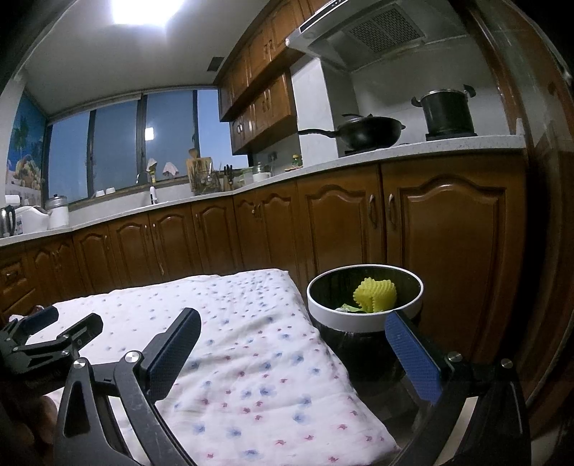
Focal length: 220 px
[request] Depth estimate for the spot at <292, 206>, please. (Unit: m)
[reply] Close to 1.086 m.
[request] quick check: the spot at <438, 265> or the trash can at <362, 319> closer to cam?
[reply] the trash can at <362, 319>
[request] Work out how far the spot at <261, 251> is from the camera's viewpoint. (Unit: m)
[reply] Somewhere near 1.518 m.
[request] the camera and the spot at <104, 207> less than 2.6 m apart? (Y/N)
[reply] Y
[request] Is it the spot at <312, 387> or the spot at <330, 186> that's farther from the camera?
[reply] The spot at <330, 186>.
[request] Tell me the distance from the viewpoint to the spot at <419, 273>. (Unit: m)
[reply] About 0.601 m.
